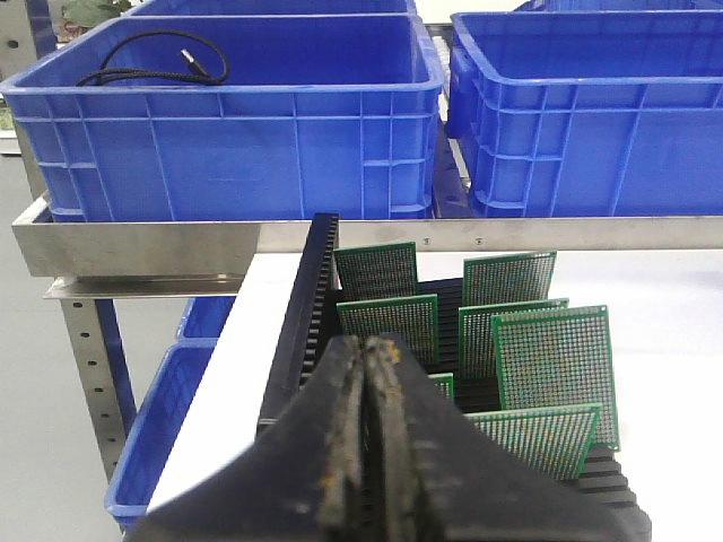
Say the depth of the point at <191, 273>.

approx. 0.620 m

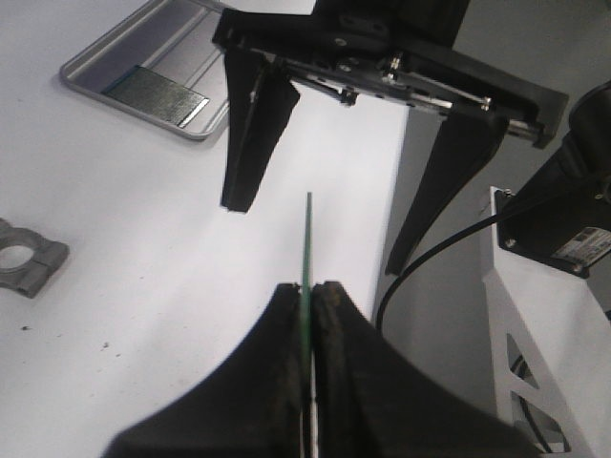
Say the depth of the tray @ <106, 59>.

approx. 0.459 m

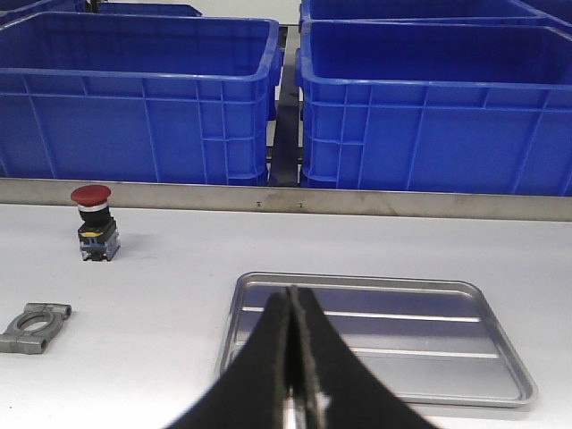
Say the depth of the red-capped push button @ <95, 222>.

approx. 0.466 m

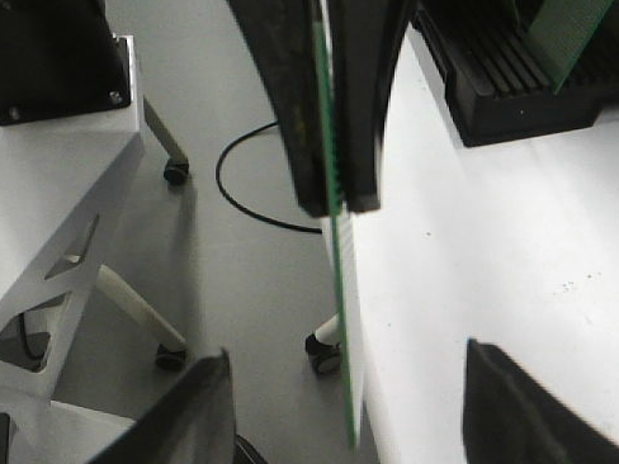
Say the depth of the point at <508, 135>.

approx. 0.426 m

